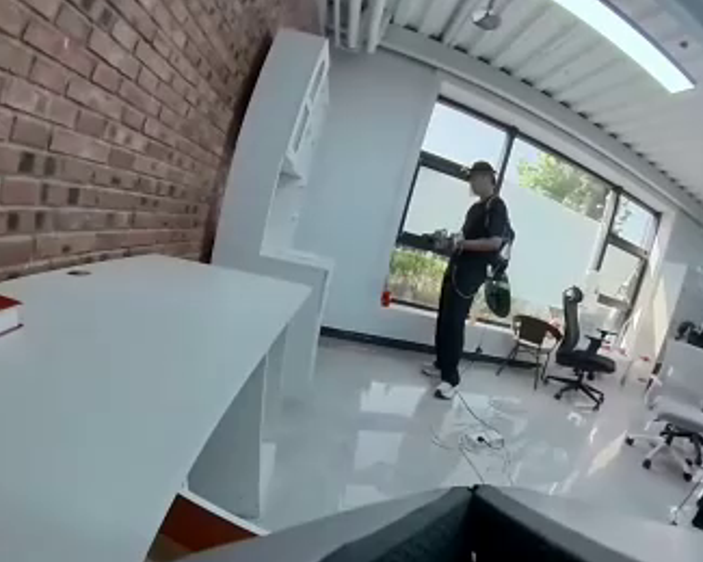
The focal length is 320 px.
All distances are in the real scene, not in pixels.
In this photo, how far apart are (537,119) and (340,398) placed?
3.155 metres

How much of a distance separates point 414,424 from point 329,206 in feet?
6.212

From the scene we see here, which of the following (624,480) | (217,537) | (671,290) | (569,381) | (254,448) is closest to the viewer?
(217,537)

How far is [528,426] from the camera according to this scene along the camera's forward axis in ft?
5.816

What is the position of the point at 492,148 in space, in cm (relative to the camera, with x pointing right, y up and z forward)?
(135.9, 143.2, 310.7)

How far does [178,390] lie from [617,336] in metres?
4.621

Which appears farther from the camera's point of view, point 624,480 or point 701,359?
point 701,359

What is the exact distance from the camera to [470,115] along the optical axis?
10.025 feet

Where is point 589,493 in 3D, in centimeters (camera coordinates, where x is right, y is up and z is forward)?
(111.2, -106.4, 109.5)

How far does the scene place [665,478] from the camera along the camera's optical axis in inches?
44.70

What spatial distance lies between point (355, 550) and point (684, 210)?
5.245m

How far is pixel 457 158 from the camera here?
3.112 m

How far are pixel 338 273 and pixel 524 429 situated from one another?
1.944 meters

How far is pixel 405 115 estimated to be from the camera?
2.795 metres

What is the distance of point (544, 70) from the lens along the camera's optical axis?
236.7 cm

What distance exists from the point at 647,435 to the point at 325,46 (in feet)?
11.215

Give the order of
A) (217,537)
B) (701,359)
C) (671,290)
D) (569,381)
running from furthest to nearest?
(671,290) > (569,381) > (701,359) > (217,537)

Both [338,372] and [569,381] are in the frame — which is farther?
[569,381]

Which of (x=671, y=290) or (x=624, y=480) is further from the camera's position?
(x=671, y=290)

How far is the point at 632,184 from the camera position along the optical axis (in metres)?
2.931

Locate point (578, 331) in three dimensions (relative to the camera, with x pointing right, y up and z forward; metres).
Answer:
(2.110, -0.441, 2.539)

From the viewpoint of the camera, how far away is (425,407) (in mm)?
1909

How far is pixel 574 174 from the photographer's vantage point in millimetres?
3092
